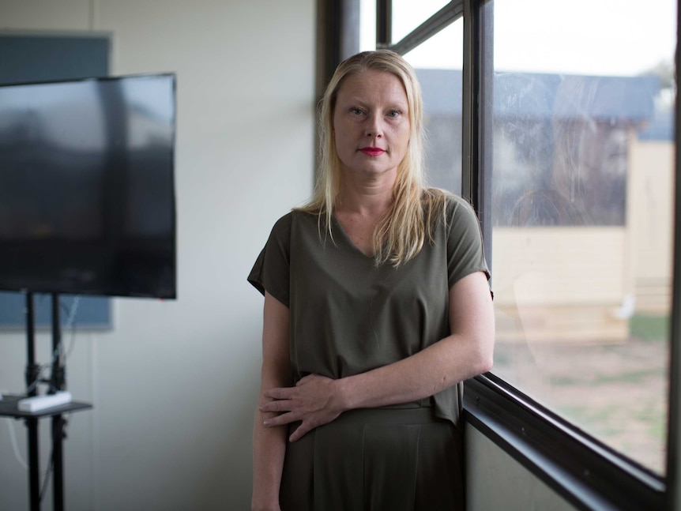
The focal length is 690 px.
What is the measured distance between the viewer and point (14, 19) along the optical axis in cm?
305

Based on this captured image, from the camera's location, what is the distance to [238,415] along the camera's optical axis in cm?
324

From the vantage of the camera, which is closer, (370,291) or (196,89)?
(370,291)

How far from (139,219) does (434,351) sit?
4.61 ft

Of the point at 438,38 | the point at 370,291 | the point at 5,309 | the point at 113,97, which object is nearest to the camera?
the point at 370,291

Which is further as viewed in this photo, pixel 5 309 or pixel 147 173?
pixel 5 309

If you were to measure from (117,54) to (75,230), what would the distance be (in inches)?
41.7

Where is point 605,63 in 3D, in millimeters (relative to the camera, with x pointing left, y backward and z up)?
(-451, -1176, 327)

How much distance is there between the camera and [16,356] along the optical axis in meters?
3.10

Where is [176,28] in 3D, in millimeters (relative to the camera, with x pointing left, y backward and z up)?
(742, -3125, 1029)

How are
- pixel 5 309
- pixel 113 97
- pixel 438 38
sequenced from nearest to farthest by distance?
pixel 438 38 → pixel 113 97 → pixel 5 309

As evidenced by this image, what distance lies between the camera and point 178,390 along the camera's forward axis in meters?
3.20

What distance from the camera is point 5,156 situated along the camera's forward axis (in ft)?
8.18

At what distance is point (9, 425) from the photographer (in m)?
3.13

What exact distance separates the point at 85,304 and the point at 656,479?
2.65 metres

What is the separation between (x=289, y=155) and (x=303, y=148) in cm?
7

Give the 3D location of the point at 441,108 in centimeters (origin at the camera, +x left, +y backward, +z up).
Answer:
(-30, -206, 44)

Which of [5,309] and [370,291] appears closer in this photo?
[370,291]

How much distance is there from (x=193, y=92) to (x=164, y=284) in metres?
1.20

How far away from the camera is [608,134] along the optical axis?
115 centimetres

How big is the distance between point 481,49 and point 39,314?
2357mm

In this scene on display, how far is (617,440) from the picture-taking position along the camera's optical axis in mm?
1104

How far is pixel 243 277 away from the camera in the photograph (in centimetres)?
320
